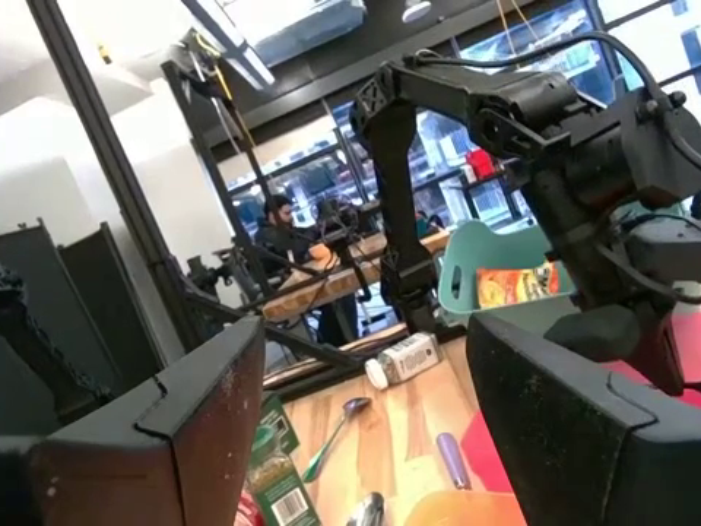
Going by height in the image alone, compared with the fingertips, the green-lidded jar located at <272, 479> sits lower.
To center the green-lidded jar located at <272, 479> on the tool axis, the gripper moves 6 cm left and 27 cm down.
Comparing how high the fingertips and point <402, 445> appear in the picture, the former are higher.
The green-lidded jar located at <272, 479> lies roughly 36 cm from the fingertips.
